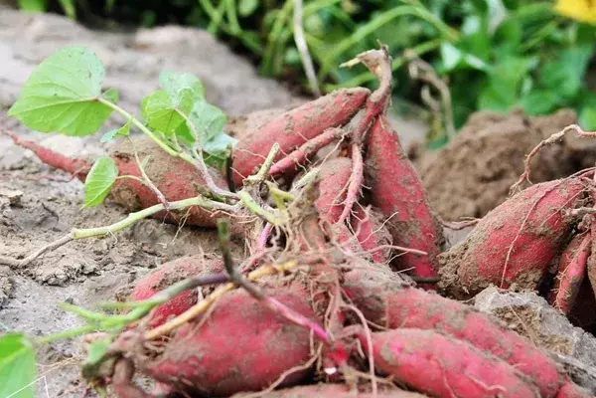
(1) does the red sweet potato at (x=400, y=199) exceed 78 centimeters in distance from the camera
Solution: Yes.
(2) Distance from camera to the sweet potato at (x=137, y=192): does it exceed 50 centimeters?
Solution: Yes.
(3) In this image, which is closer: the spot at pixel (x=307, y=335) or the green stem at (x=146, y=214)?
Solution: spot at pixel (x=307, y=335)
(4) Compute the depth of the large sweet potato at (x=513, y=241) in camera coordinates. Report lengths in centimetres.
Solution: 95.3
(5) The green leaf at (x=64, y=95) and the spot at pixel (x=301, y=323): which one is nearer to the camera?
Solution: spot at pixel (x=301, y=323)
